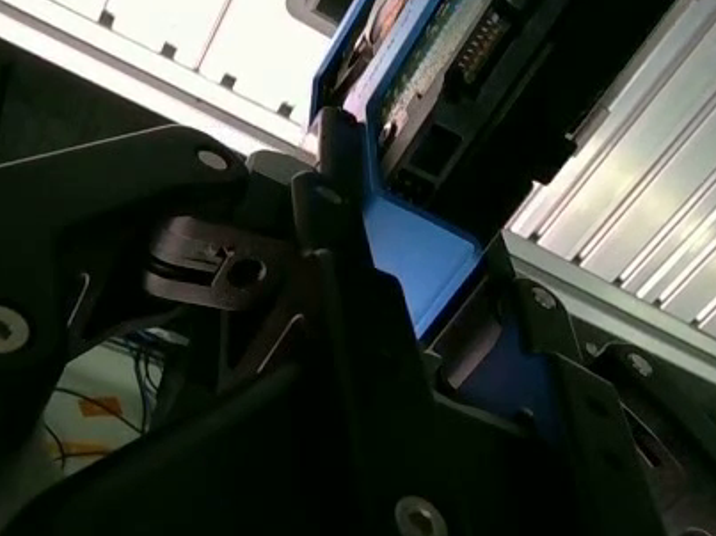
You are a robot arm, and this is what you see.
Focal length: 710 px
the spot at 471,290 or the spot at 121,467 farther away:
The spot at 471,290
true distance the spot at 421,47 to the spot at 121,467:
11.2cm
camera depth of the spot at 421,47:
14.8cm
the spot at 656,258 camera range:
51.4cm
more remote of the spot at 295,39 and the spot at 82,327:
The spot at 295,39
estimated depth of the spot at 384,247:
13.5cm
